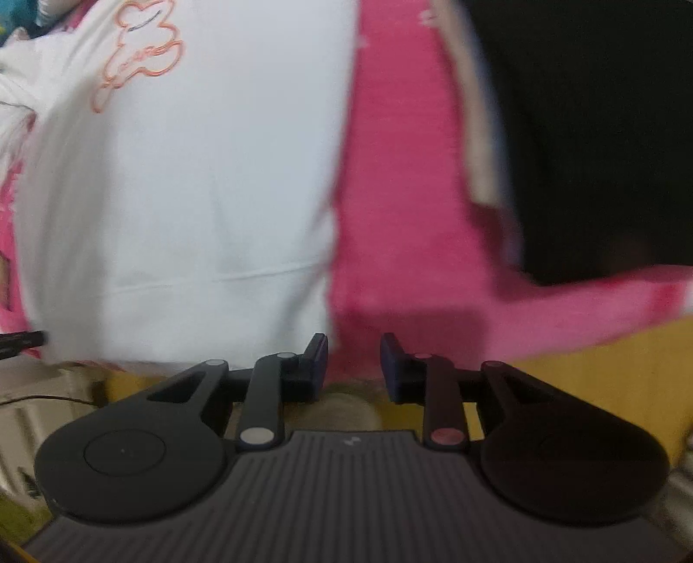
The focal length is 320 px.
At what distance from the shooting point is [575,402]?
6.2 centimetres

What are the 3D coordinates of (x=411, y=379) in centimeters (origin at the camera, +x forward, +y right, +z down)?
(9.5, 1.7, 2.9)

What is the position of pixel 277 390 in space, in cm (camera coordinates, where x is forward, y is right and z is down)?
(7.8, -2.0, 2.7)

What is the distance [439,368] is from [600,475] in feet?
0.194

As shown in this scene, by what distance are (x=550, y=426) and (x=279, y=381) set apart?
0.069 m

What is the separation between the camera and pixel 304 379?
3.66 inches

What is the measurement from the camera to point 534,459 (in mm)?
48

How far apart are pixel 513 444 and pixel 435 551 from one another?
29mm

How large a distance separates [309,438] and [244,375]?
4.2 cm

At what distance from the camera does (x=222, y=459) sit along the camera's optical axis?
1.96 inches

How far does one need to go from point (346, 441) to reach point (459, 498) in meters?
0.025

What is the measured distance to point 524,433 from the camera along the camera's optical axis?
0.056 metres

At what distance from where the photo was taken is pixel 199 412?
6.3 cm

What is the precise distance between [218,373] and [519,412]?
0.080 m

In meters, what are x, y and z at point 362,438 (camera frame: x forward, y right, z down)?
(0.060, 0.002, 0.031)

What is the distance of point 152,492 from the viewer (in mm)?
39

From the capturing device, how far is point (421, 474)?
49 millimetres

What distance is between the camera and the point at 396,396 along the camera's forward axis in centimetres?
9.5

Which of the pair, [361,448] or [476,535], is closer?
[476,535]
